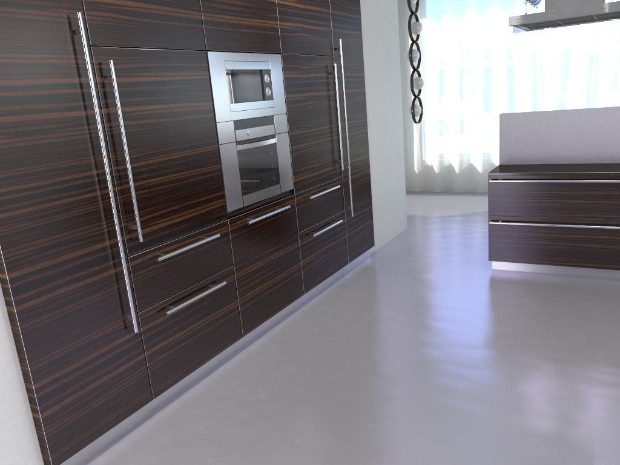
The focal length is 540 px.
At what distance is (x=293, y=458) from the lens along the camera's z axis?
246 cm

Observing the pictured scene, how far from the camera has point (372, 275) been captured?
481 cm

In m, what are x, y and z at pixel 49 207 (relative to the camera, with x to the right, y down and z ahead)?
(-1.11, -0.11, 2.29)

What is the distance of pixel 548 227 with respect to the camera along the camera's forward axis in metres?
4.32

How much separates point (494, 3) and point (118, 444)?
23.0 feet

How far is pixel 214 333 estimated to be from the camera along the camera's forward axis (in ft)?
10.8

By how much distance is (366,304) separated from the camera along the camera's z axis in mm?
4151

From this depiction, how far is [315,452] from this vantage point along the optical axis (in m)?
2.49

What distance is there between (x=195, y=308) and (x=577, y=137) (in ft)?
11.2

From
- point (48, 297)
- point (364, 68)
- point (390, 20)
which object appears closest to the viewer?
point (48, 297)

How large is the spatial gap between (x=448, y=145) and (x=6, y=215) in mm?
6817

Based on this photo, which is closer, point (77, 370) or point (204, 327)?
point (77, 370)

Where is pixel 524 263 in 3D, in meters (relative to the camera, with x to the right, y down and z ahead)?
(1.79, 0.26, 4.48)

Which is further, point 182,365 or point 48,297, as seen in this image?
point 182,365

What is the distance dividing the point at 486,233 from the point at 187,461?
4260 millimetres

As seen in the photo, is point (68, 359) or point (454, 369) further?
point (454, 369)

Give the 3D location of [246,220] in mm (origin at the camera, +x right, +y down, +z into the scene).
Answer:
(-413, -77, 3504)

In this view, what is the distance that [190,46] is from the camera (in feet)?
9.77

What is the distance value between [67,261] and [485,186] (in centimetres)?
661

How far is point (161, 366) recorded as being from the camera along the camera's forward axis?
2905mm

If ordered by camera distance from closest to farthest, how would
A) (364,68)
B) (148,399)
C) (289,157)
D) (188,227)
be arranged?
(148,399) → (188,227) → (289,157) → (364,68)

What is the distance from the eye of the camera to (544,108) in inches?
285

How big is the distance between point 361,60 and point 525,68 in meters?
3.39
